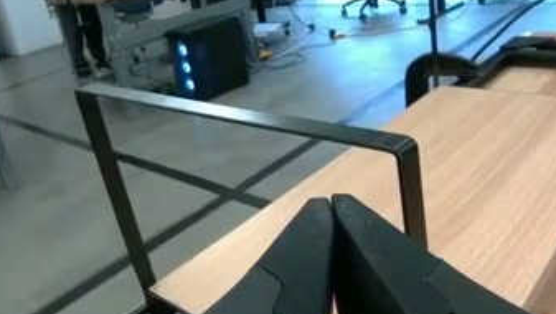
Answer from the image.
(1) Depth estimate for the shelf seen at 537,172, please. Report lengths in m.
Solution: 0.39 meters
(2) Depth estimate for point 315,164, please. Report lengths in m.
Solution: 2.50 meters
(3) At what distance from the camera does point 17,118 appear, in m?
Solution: 3.96 meters
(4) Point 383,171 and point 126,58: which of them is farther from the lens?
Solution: point 126,58
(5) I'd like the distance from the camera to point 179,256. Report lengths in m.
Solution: 2.00 meters
